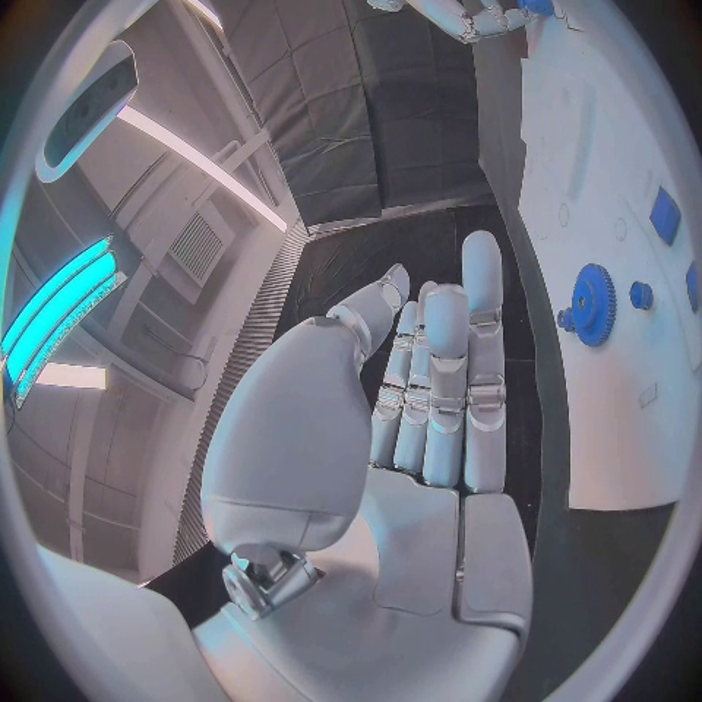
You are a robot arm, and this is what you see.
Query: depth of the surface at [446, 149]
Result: 706 millimetres.
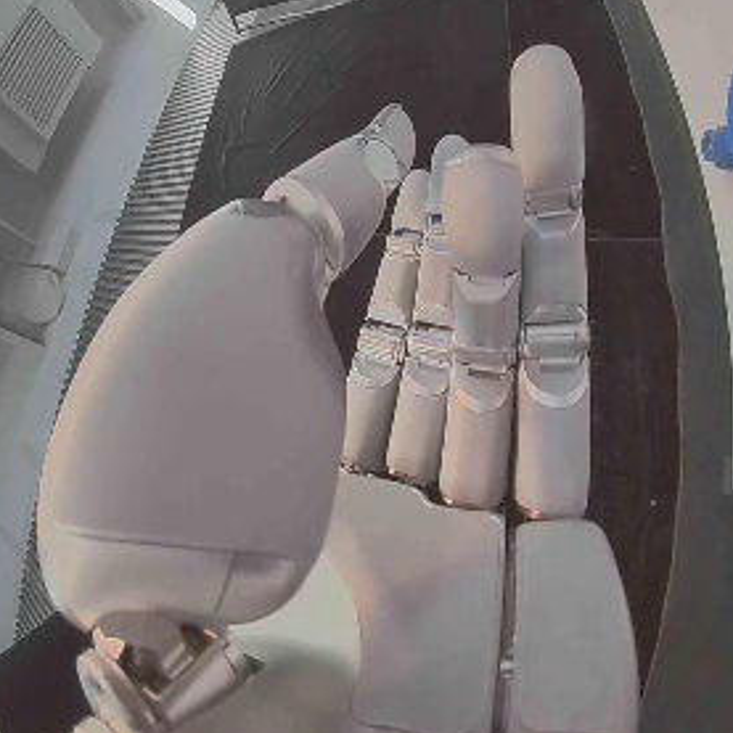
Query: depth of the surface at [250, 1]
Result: 953 millimetres.
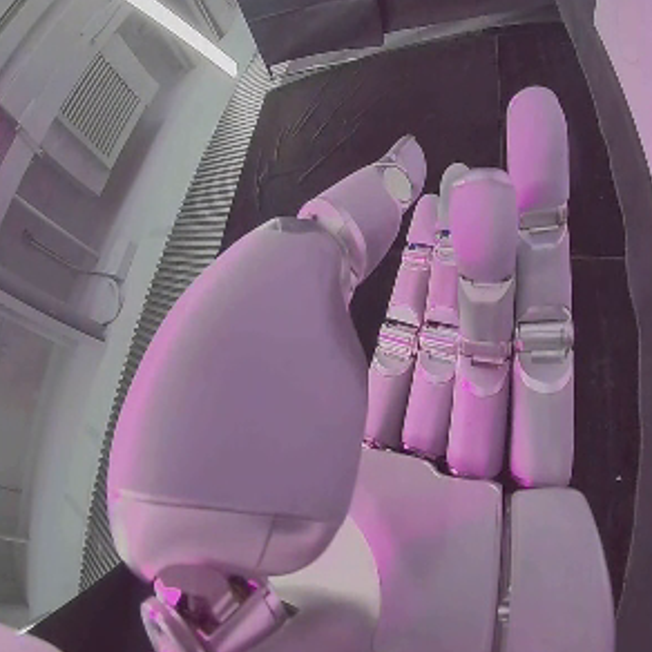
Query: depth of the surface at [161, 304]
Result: 1250 millimetres.
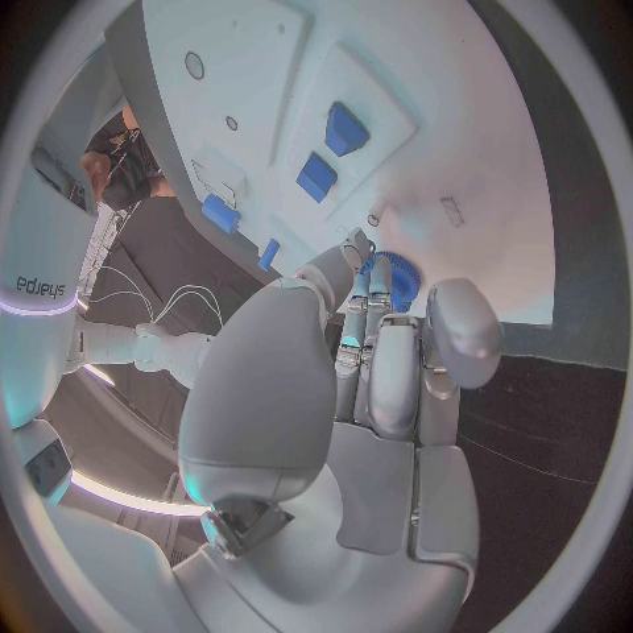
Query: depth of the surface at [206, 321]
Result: 1228 millimetres.
